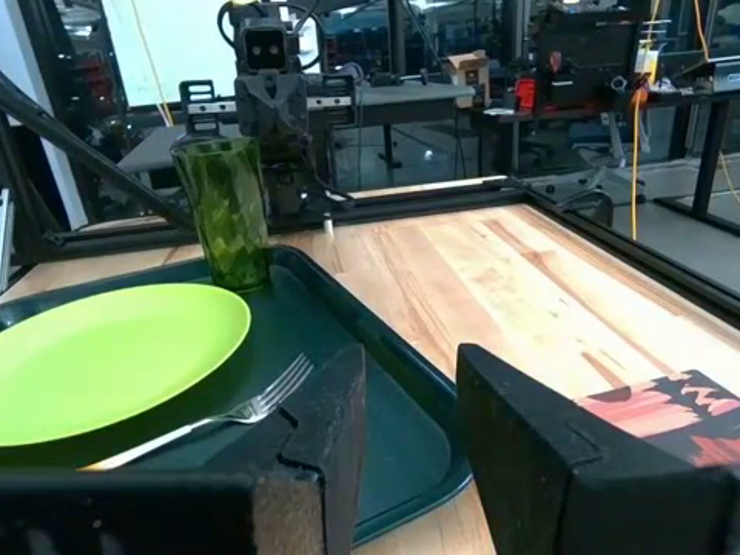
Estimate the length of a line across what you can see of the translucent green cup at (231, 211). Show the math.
Actual span ≈ 7.0 cm
Edge pixels: (195, 216), (264, 208)
Span in pixels = √((264 - 195)² + (216 - 208)²) = 69 px
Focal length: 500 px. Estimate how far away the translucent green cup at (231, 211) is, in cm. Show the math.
Distance from the camera = focal length · actual span / span in pixels = 500 · 7.0 / 69 = 50.7 cm
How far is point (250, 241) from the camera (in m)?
0.533
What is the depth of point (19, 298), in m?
0.537
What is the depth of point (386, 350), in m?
0.406
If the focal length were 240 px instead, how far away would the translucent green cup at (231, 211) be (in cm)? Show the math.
Distance from the camera = focal length · actual span / span in pixels = 240 · 7.0 / 69 = 24.3 cm
